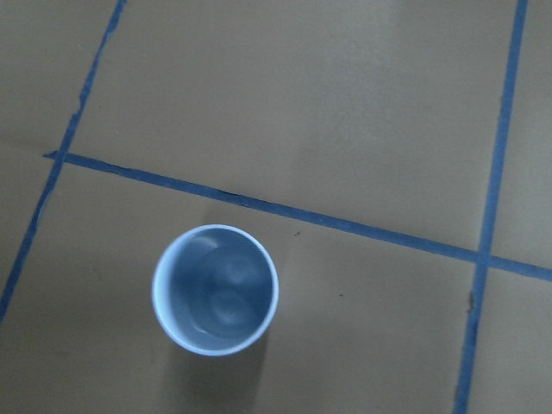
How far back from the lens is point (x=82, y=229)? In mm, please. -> 370 millimeters
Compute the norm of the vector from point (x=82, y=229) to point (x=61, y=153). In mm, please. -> 80 millimeters
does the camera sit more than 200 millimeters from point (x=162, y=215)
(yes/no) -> yes
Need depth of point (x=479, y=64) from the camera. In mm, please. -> 381 millimeters
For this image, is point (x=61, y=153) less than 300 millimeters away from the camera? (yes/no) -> no
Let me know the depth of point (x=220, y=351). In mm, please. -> 238 millimeters
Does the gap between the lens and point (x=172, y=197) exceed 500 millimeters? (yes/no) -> no
